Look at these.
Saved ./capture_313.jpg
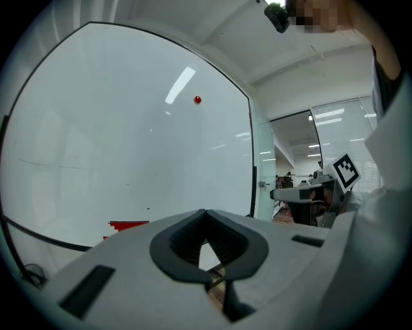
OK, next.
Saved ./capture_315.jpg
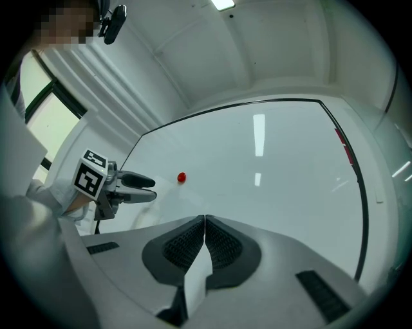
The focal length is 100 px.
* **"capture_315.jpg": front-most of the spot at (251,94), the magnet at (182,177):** the magnet at (182,177)
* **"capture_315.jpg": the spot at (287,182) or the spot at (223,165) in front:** the spot at (287,182)
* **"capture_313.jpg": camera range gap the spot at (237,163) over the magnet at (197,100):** 144 mm
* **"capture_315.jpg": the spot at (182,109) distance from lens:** 1832 mm
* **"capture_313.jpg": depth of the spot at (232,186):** 470 mm
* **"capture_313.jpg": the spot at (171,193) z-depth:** 286 mm
